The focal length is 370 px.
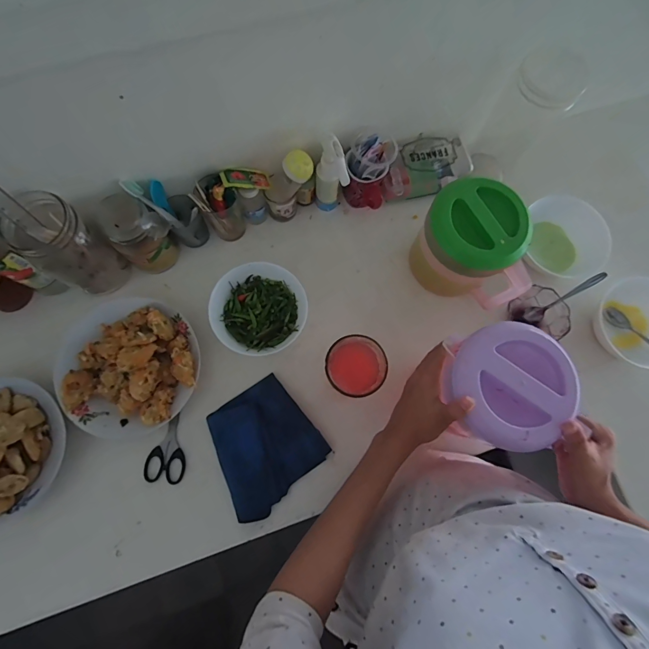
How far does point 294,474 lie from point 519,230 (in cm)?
46.1

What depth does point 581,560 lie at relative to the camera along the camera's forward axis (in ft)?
0.791

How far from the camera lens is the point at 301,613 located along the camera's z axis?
1.001 feet

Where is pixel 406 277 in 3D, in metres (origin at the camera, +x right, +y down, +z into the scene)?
(0.142, -0.081, 0.640)

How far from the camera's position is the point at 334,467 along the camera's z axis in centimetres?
54.7

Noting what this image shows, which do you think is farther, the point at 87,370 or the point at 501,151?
the point at 501,151

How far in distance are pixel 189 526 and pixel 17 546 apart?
0.720 feet

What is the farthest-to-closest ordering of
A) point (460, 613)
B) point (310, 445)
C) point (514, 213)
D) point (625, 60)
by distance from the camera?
point (625, 60) → point (310, 445) → point (514, 213) → point (460, 613)

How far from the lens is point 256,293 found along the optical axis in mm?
585

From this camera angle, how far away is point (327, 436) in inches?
21.98

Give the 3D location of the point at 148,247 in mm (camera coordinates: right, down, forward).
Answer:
(-260, -113, 545)

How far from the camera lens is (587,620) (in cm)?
19.8

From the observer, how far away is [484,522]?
12.23 inches

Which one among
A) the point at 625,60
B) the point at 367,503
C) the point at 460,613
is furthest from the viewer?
the point at 625,60

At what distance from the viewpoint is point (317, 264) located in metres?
0.641

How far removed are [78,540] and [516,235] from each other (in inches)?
28.59

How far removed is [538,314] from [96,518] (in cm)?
73.1

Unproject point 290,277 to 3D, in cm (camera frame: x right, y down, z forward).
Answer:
(-5.2, -7.2, 57.1)

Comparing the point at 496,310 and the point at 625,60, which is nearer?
the point at 496,310

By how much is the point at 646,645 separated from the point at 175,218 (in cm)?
63.7

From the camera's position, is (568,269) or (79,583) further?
(568,269)

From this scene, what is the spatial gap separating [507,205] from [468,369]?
0.261m

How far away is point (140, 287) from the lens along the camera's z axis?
0.601 m
